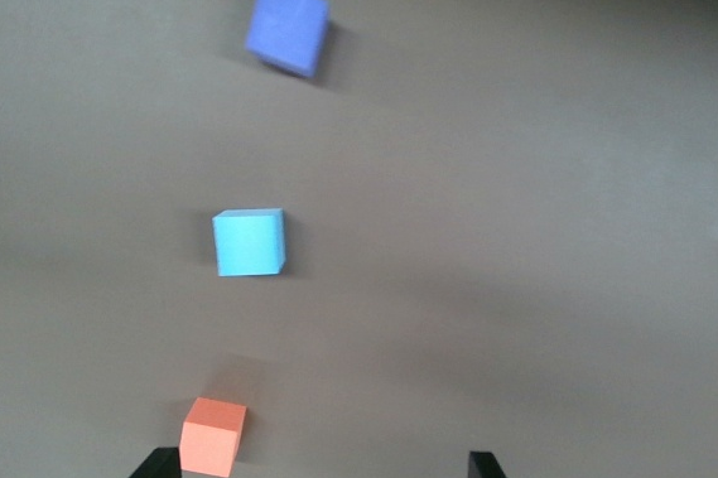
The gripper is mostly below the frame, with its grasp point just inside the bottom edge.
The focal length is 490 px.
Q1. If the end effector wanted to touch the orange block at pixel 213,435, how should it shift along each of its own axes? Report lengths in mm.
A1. 153 mm left / 156 mm down / 374 mm forward.

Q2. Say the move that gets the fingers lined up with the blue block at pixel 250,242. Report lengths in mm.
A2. 97 mm left / 63 mm up.

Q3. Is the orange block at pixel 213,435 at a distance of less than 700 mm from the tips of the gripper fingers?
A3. Yes.

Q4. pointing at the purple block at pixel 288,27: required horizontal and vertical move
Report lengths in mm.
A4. 52 mm left / 259 mm up.

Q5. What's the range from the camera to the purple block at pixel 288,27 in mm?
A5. 438 mm.

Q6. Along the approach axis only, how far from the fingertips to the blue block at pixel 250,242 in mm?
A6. 336 mm.

